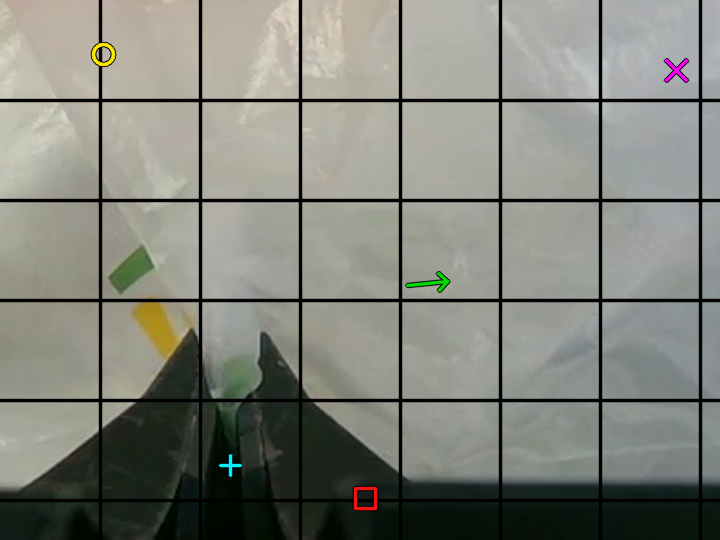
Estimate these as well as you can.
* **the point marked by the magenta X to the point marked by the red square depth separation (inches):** 6.3
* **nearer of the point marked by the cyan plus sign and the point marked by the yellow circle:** point marked by the cyan plus sign
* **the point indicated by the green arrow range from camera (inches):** 8.0
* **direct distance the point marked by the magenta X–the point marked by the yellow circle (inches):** 5.3
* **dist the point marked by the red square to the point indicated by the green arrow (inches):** 6.7
